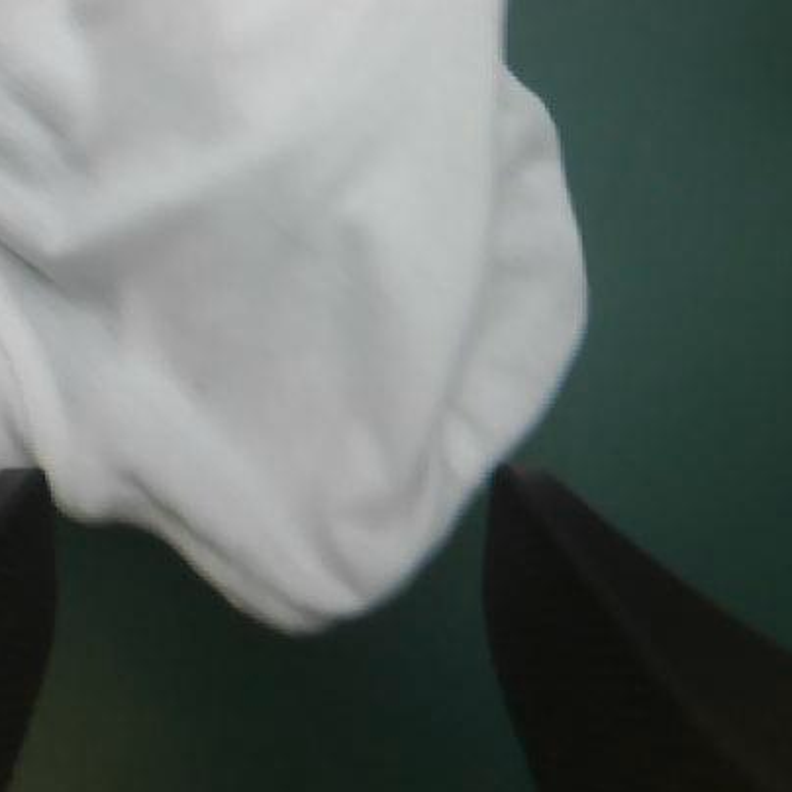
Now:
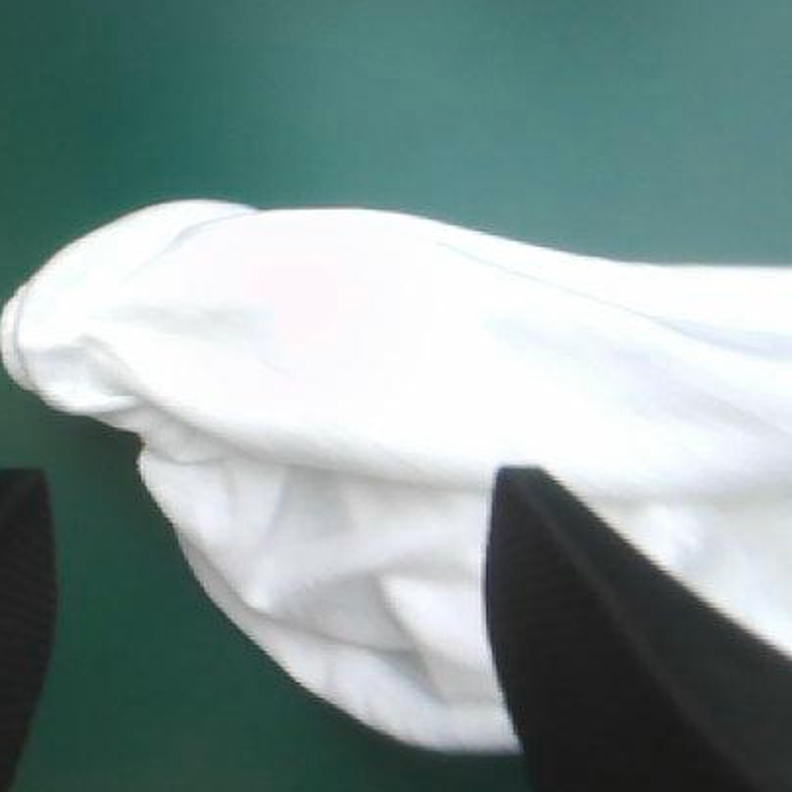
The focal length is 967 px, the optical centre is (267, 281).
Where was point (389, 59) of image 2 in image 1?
out of view
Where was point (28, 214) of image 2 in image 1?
out of view
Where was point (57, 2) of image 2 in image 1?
out of view
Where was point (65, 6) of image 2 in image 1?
out of view
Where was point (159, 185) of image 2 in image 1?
out of view
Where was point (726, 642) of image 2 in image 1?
on the gripper
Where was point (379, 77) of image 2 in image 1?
out of view
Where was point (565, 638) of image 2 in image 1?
on the gripper
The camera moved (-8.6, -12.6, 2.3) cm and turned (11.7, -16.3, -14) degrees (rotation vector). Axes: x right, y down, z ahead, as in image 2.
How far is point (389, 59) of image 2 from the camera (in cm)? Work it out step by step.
In image 1: out of view, so can't triangulate
Estimated depth: about 32.9 cm
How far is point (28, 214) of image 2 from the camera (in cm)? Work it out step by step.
In image 1: out of view, so can't triangulate
Estimated depth: about 35.4 cm
